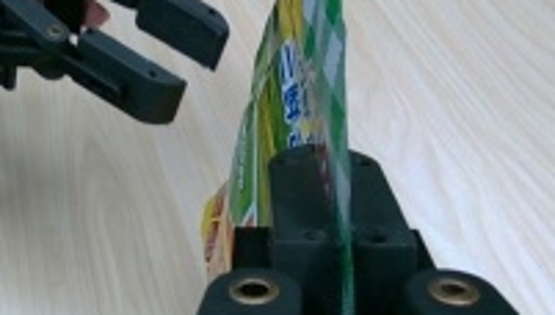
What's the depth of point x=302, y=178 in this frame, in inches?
3.8 in
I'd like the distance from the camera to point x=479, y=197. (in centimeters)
33.3 cm
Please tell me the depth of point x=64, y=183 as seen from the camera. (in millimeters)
347 mm
